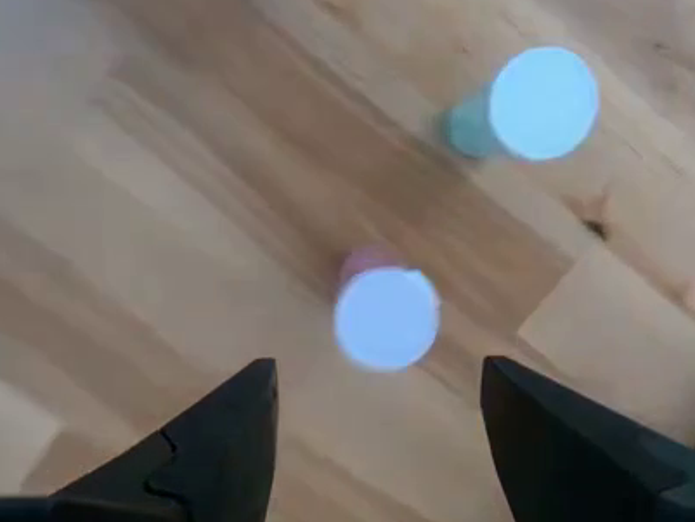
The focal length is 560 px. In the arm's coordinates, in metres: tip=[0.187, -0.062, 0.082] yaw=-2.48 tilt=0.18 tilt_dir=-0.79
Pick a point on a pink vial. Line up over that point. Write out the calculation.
Pink vial: pixel (387, 314)
Spot straight below the gripper: (382, 336)
Offset right in the picture ≈ 0.001 m
Offset up in the picture ≈ 0.006 m
Picture right, in the arm's axes = (cos(yaw), sin(yaw)) = (cos(-2.48), sin(-2.48)) = (-0.789, -0.614)
Picture up, in the arm's axes = (-sin(yaw), cos(yaw)) = (0.614, -0.789)
Move = offset right × picture right + offset up × picture up = 0.001 × (-0.789, -0.614) + 0.006 × (0.614, -0.789) = (0.003, -0.005) m
Goal = tip + move = (0.187, -0.062) + (0.003, -0.005) = (0.190, -0.067) m
Length of the move = √(0.003² + (-0.005)²) = 0.006 m
Lined up before moving (within 0.02 m)? 0.006 < 0.02, so yes
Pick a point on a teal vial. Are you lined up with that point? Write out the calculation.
Teal vial: pixel (529, 104)
Spot straight below the gripper: (382, 336)
Offset right in the picture ≈ 0.034 m
Offset up in the picture ≈ 0.056 m
Picture right, in the arm's axes = (cos(yaw), sin(yaw)) = (cos(-2.48), sin(-2.48)) = (-0.789, -0.614)
Picture up, in the arm's axes = (-sin(yaw), cos(yaw)) = (0.614, -0.789)
Move = offset right × picture right + offset up × picture up = 0.034 × (-0.789, -0.614) + 0.056 × (0.614, -0.789) = (0.008, -0.065) m
Goal = tip + move = (0.187, -0.062) + (0.008, -0.065) = (0.195, -0.127) m
Length of the move = √(0.008² + (-0.065)²) = 0.065 m
Lined up (within 0.02 m)? 0.065 ≥ 0.02, so no
